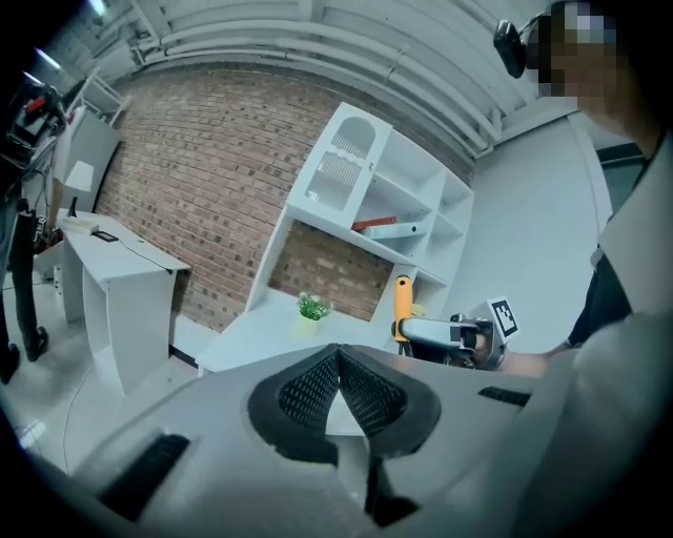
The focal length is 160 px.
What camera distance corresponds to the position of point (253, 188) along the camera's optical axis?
876mm

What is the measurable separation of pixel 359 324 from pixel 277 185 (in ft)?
3.350

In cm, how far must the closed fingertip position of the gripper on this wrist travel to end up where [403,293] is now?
13.3

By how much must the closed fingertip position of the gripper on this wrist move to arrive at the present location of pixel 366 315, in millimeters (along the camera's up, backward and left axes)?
(-292, -966, -202)

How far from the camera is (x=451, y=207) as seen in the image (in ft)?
3.234

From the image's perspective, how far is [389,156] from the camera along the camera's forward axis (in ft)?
2.886

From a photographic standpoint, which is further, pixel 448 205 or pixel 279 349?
pixel 448 205

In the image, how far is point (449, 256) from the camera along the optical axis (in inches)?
35.01

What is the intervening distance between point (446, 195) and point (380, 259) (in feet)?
2.283

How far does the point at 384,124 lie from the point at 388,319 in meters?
1.062

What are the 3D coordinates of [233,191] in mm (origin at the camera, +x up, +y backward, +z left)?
(476, -852, 648)

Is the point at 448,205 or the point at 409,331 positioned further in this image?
the point at 448,205

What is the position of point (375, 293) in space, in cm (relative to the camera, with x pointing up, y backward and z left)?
(-18.8, -107.5, -27.4)

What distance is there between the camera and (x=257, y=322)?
61.2 cm

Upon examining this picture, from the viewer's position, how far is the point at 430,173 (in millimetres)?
862

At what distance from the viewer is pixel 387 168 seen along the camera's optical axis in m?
0.933

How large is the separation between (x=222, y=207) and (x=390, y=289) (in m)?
1.169

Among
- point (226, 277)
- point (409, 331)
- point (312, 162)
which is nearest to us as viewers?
point (409, 331)

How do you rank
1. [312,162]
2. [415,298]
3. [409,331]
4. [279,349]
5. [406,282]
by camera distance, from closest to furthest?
1. [409,331]
2. [406,282]
3. [279,349]
4. [312,162]
5. [415,298]

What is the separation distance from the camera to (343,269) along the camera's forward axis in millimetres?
1018

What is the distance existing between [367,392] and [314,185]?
72.2 centimetres

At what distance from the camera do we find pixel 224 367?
1.041ft

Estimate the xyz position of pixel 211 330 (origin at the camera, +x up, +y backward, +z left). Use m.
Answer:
(-0.444, -0.894, 0.863)

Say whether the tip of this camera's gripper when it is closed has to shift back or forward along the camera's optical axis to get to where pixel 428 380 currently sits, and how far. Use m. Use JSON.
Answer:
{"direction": "back", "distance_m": 0.059}

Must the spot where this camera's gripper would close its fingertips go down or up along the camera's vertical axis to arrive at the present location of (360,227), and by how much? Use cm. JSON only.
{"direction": "up", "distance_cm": 24.2}

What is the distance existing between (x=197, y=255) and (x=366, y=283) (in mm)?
1144
